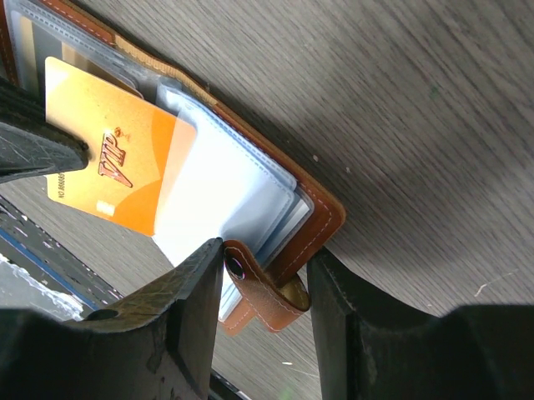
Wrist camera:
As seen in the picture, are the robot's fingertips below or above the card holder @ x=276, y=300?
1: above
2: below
1
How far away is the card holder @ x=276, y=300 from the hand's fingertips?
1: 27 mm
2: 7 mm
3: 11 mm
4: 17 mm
1
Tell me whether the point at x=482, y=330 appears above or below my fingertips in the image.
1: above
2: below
2
